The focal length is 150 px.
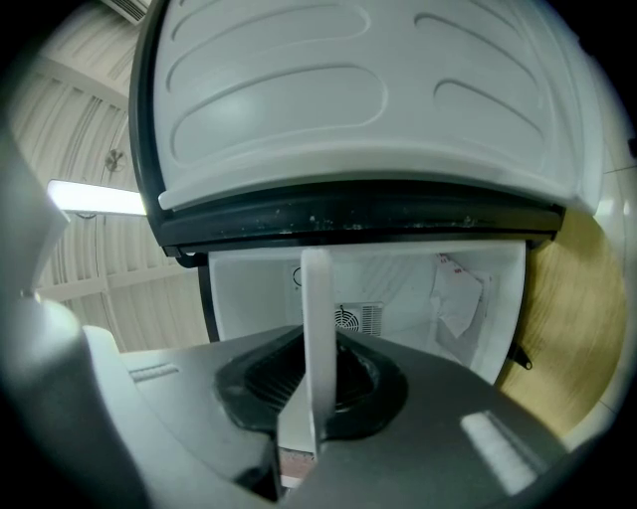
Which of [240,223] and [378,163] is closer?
[378,163]

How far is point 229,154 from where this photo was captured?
2.54 inches

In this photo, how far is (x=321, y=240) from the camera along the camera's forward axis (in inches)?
3.19

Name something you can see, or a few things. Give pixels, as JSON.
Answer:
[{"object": "shelf", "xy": [319, 297]}]

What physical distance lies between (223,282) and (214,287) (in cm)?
1.1

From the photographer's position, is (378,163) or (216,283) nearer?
(378,163)

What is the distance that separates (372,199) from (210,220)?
89 millimetres

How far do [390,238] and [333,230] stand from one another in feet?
0.107

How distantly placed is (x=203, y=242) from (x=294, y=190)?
0.070 m

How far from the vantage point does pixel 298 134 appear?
0.061m

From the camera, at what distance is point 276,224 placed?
73mm

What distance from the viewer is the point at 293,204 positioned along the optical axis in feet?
0.226

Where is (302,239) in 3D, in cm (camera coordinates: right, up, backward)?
(-0.9, 0.6, -8.0)

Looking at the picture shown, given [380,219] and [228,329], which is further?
[228,329]

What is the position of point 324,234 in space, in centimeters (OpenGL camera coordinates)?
(0.4, 0.8, -7.6)

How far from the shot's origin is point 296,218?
0.071m

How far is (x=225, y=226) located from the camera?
76 mm

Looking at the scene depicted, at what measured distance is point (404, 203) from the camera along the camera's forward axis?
0.063 meters
